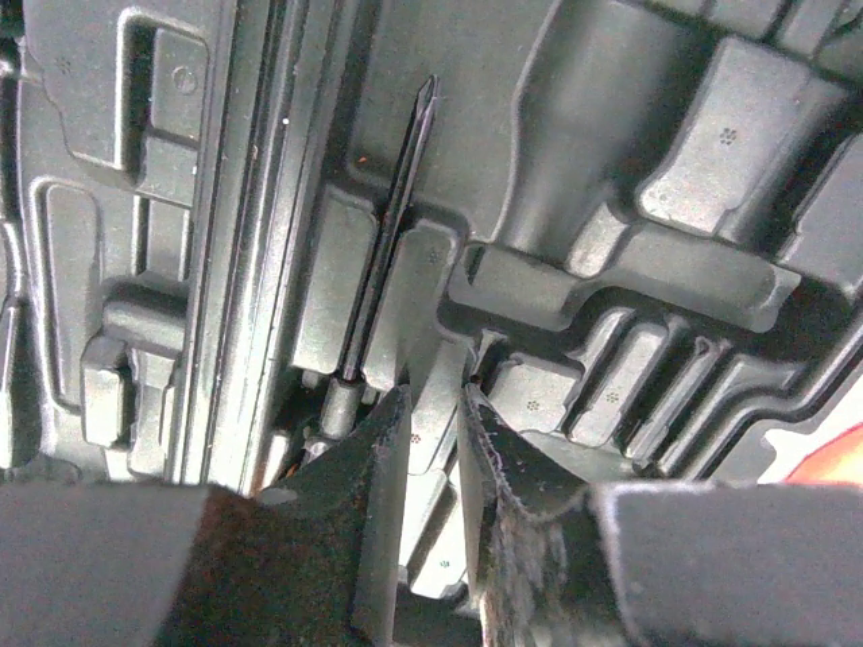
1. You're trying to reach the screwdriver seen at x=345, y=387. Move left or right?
left
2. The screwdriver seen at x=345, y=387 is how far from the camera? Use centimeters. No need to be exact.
15 centimeters
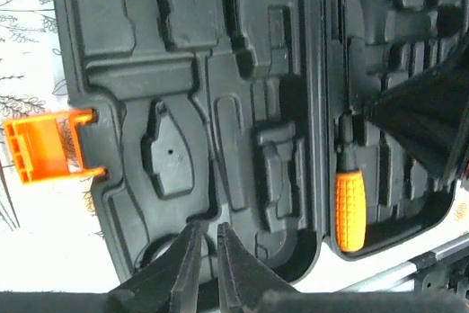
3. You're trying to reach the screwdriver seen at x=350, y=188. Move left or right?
right
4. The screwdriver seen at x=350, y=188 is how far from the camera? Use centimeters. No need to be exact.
26 centimeters
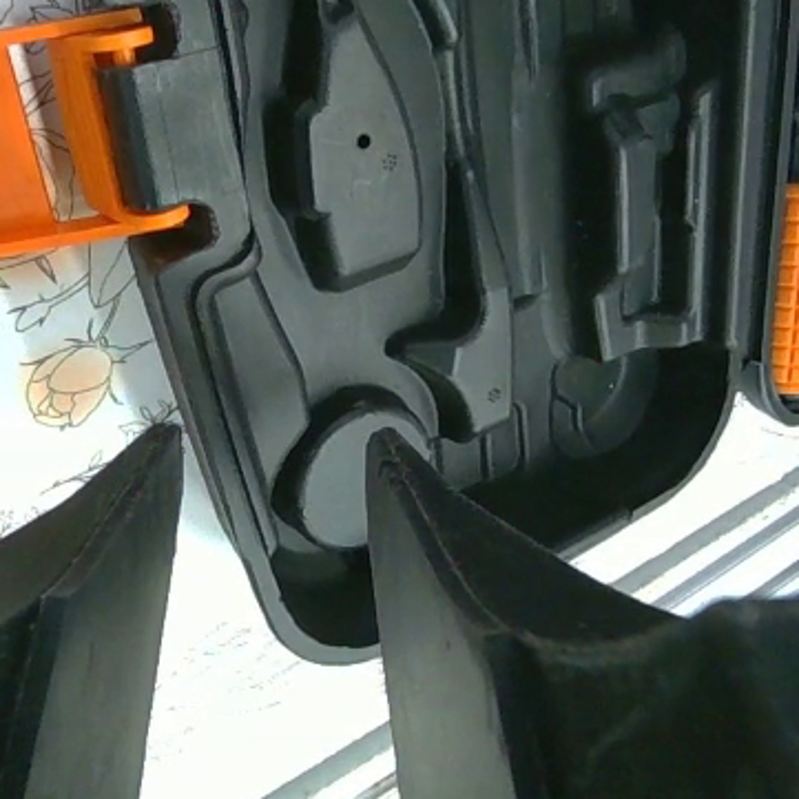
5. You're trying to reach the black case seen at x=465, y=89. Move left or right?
right
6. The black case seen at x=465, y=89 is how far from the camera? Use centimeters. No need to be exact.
18 centimeters
